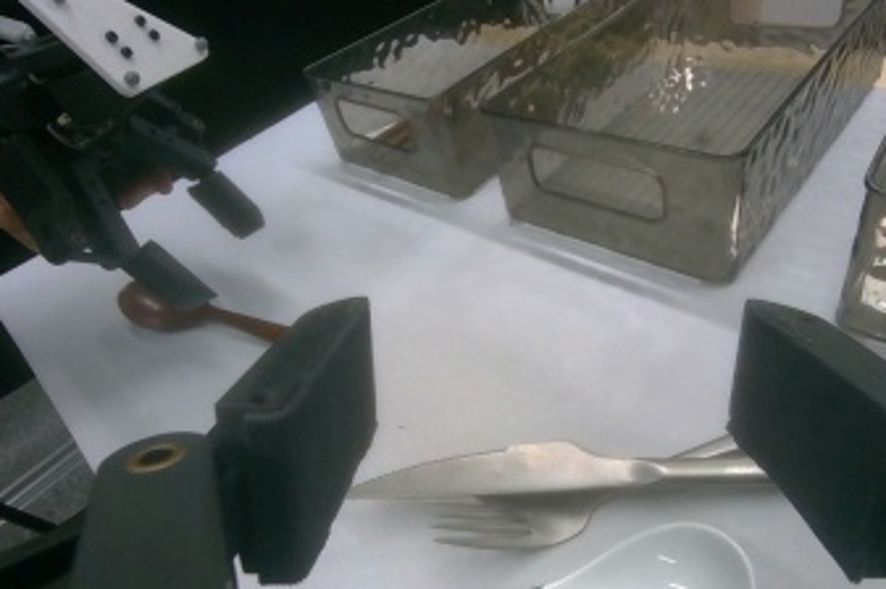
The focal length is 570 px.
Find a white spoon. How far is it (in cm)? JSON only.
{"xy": [676, 566], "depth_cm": 18.9}
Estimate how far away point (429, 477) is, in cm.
22.6
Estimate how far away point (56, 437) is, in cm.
119.7
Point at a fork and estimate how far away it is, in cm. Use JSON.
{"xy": [508, 524], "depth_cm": 22.0}
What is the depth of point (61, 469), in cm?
113.5
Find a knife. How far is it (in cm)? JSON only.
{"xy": [532, 469], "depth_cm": 22.2}
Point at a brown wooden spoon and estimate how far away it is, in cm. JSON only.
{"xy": [148, 314], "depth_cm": 35.1}
